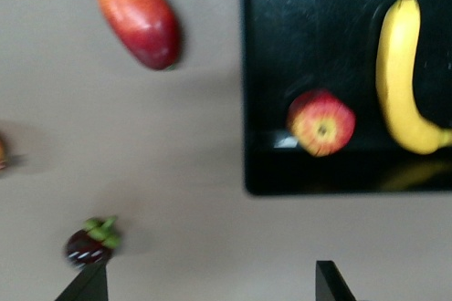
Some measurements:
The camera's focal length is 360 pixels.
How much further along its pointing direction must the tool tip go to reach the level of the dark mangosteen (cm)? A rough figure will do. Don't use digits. twenty-eight centimetres
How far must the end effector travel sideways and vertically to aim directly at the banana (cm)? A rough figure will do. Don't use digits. right nineteen centimetres / up eleven centimetres
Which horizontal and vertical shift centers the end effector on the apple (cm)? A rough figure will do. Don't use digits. right ten centimetres / up six centimetres
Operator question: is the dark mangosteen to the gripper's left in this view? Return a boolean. true
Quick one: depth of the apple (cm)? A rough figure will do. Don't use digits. thirty-eight centimetres
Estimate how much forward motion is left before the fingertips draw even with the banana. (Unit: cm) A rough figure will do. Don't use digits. twenty-three centimetres
